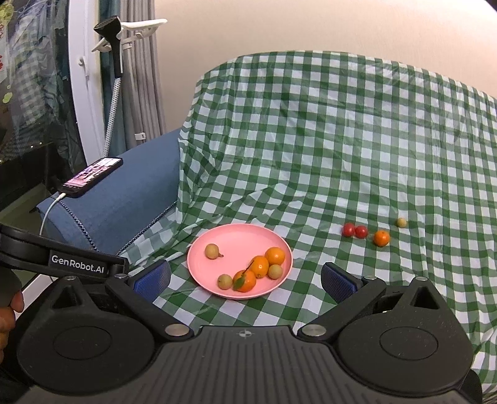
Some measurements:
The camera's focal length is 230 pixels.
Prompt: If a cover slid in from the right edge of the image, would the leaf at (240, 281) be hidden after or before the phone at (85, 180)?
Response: before

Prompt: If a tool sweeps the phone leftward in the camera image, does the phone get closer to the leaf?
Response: no

